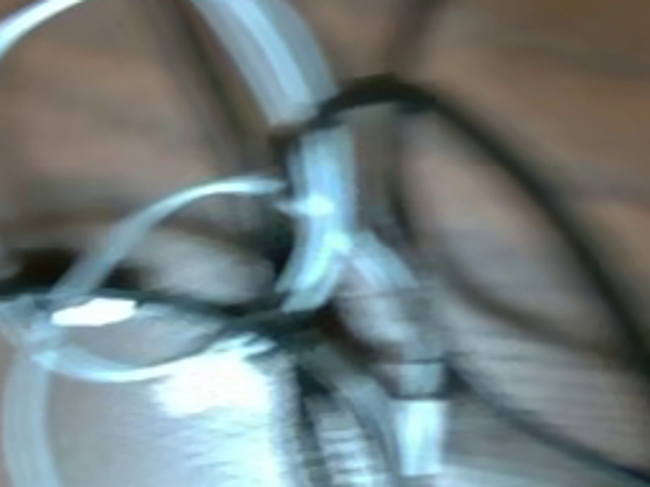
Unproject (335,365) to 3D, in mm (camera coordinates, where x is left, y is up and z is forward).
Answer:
(-3, -30, 199)

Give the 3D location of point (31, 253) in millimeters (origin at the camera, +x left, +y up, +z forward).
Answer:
(70, -3, 210)

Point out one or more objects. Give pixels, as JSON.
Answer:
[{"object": "white cord", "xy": [115, 373]}]

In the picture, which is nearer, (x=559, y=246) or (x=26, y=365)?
(x=559, y=246)

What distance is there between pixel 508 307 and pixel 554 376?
0.066ft

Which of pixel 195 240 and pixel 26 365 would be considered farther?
pixel 26 365

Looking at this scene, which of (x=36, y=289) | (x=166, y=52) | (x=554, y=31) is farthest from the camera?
(x=36, y=289)

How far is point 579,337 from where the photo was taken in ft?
0.598

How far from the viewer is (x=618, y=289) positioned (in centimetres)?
17.7

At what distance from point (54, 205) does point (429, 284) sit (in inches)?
3.56

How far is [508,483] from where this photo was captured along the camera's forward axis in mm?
196

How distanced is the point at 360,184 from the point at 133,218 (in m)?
0.055

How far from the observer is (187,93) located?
19.0 cm

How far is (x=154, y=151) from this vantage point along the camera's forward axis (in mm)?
195

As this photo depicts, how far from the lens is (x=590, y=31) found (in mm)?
165

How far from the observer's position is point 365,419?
0.201m

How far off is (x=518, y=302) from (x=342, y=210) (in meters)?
0.045

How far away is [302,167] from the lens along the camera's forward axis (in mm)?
188
